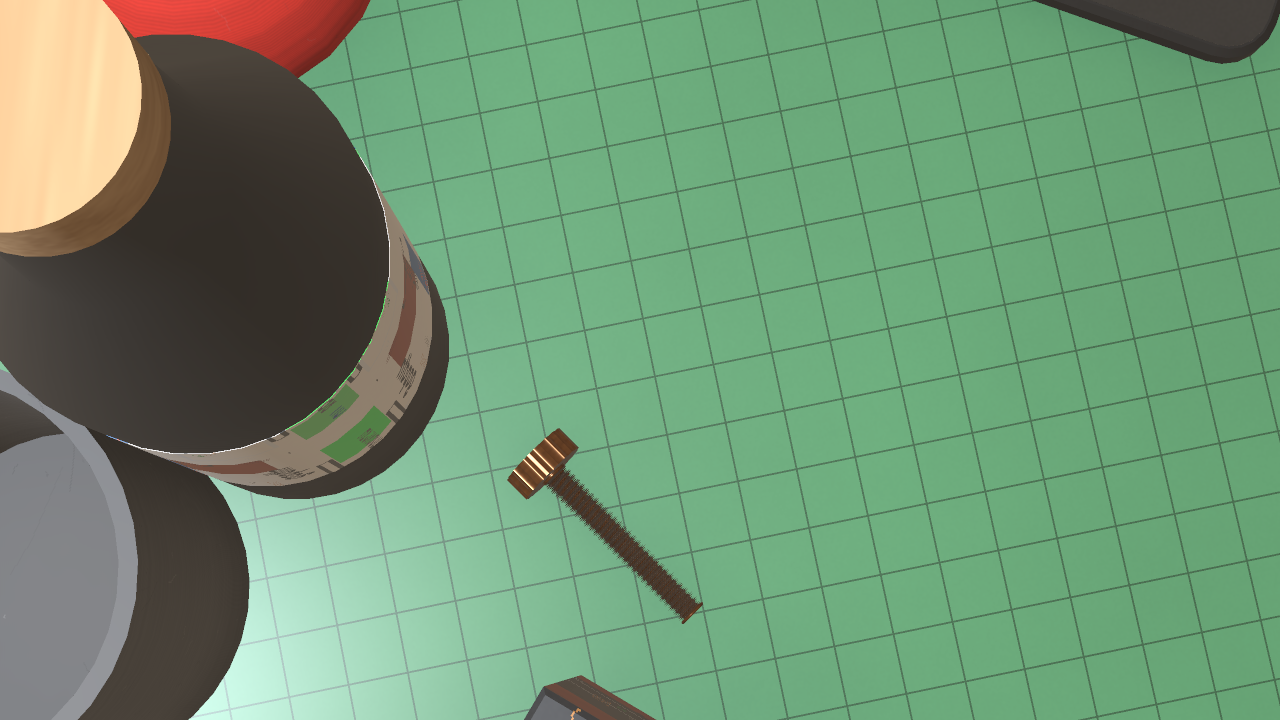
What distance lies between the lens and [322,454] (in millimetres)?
435

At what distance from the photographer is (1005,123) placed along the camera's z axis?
0.511 metres

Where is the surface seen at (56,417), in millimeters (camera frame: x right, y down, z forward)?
(-91, 9, 396)

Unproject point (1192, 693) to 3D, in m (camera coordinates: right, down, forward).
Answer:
(0.108, 0.065, 0.498)

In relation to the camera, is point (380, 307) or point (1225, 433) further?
point (1225, 433)

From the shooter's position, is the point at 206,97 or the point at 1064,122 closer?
the point at 206,97

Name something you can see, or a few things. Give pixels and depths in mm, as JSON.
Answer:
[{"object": "bottle", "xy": [204, 258], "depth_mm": 329}]

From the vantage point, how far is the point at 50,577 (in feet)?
1.633

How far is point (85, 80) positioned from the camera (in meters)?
0.277

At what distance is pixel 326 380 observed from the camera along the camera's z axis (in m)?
0.377

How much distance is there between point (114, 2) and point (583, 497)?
0.129 m

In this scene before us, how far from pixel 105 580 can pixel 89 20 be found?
0.238 meters

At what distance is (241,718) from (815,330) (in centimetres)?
13.6

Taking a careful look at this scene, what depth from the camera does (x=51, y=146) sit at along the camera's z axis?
27.7 cm

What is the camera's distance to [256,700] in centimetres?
49.9

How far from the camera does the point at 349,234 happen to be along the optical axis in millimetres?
362

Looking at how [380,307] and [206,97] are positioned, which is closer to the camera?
[206,97]
